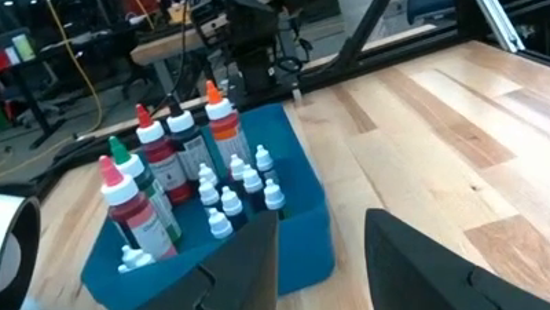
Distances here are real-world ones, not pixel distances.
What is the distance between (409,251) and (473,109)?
48.8cm

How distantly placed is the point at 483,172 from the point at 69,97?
12.273 ft

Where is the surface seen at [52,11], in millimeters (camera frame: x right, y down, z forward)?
(-1674, -1080, 3371)

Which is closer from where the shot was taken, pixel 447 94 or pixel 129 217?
pixel 129 217

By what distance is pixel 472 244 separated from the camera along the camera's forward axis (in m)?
0.329

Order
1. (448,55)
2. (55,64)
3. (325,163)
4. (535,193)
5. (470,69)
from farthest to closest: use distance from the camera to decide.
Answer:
(55,64) > (448,55) > (470,69) > (325,163) > (535,193)

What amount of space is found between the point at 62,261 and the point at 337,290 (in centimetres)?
32.5

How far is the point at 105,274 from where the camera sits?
0.338m

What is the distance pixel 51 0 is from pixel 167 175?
11.463 ft

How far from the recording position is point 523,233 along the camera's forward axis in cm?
32.2

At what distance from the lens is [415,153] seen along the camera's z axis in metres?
0.469

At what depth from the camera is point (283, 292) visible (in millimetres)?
340

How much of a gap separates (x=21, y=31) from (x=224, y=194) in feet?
11.916

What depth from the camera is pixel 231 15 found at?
0.538 metres

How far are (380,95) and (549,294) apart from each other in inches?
16.17

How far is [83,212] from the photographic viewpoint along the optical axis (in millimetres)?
595

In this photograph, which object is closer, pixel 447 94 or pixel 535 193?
pixel 535 193

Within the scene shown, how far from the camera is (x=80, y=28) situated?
3455 millimetres

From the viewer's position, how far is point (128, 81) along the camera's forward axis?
3521 millimetres

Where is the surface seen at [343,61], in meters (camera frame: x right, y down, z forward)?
(0.115, -0.157, 0.745)

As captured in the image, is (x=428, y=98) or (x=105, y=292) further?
(x=428, y=98)

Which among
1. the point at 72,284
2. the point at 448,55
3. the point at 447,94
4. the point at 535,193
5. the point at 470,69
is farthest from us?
the point at 448,55

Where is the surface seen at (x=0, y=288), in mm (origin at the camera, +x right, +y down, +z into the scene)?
(-213, 104, 348)
